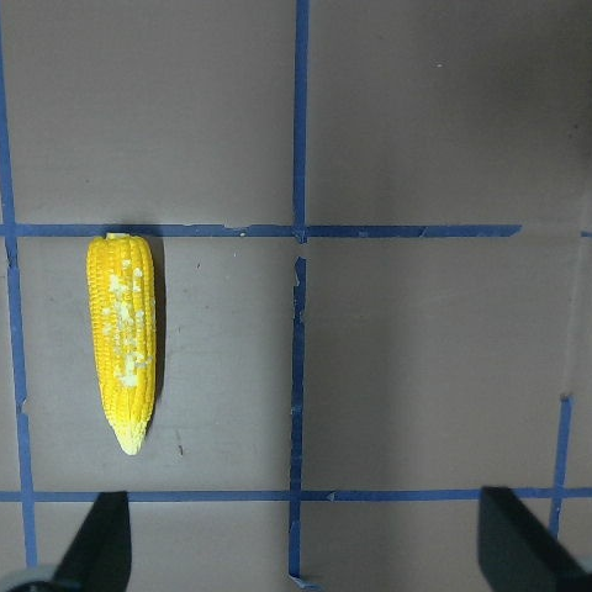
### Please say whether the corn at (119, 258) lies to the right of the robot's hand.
No.

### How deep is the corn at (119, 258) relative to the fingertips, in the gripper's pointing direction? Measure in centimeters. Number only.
27.6

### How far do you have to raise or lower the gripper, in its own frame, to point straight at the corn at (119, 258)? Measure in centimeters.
5.7 up

